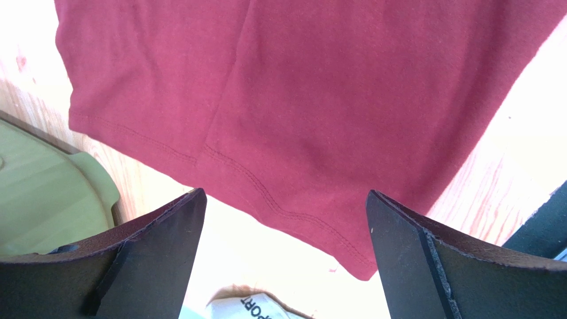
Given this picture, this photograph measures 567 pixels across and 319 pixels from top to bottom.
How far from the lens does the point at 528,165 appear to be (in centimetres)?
15.2

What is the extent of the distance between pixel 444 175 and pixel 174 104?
20.8 centimetres

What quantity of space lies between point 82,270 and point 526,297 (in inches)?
3.45

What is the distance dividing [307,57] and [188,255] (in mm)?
128

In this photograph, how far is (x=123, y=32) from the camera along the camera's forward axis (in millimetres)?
225

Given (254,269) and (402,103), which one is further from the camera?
(254,269)

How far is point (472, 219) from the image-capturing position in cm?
17.9

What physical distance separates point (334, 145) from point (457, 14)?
0.094m

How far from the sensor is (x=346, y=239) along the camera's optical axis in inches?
8.65

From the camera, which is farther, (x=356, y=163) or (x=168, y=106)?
(x=168, y=106)

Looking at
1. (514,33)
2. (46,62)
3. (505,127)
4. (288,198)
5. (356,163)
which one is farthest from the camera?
(46,62)

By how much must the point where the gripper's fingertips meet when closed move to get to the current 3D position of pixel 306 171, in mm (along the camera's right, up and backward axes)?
(14, 13, -57)

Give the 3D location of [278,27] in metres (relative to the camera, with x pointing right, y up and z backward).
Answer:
(-0.005, 0.082, -0.173)

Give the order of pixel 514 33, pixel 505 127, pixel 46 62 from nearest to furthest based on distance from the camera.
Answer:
pixel 514 33
pixel 505 127
pixel 46 62

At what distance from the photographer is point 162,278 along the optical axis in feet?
0.324

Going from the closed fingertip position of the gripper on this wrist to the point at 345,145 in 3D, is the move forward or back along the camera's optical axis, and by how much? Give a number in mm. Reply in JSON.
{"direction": "forward", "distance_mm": 37}

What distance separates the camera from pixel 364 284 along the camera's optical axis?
245mm

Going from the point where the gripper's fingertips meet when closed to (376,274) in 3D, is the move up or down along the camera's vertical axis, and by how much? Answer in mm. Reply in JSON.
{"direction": "down", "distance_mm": 72}

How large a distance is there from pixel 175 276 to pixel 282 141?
11.9 centimetres

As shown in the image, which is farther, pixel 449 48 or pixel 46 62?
pixel 46 62

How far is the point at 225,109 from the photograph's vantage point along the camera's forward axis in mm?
219

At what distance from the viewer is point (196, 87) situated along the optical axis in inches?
8.70

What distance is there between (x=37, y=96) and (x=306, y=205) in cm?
32.9

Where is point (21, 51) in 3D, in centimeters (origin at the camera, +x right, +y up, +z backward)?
(-27.1, 11.4, -29.1)

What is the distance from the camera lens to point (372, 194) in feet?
0.468

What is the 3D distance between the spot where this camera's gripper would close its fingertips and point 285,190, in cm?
7.6

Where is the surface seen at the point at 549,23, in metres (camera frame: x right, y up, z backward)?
(0.111, 0.059, -0.121)
